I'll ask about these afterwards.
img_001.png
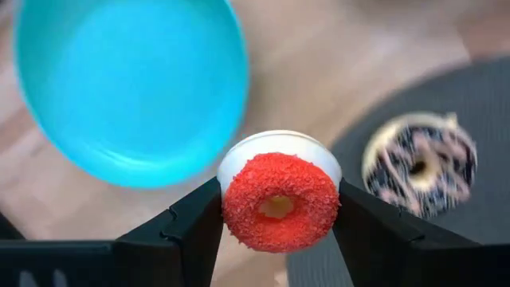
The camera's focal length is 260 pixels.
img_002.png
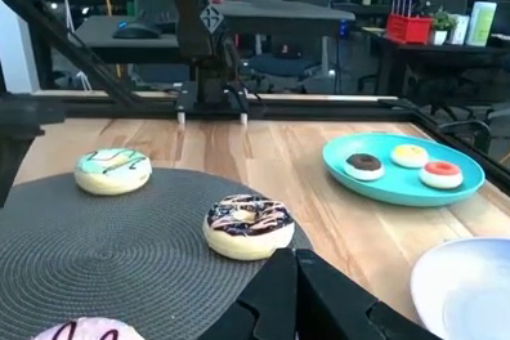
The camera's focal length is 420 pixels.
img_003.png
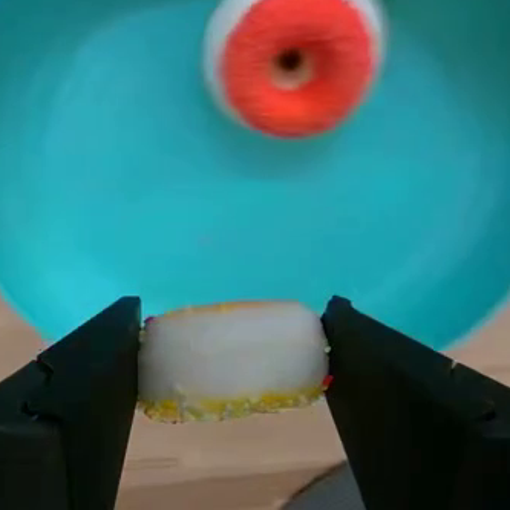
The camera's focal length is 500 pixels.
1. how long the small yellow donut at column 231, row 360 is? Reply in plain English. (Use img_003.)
Best guess, 3.5 centimeters.
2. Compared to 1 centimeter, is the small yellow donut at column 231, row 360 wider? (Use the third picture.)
yes
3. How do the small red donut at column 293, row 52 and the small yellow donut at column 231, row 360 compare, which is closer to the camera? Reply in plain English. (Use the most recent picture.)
The small yellow donut.
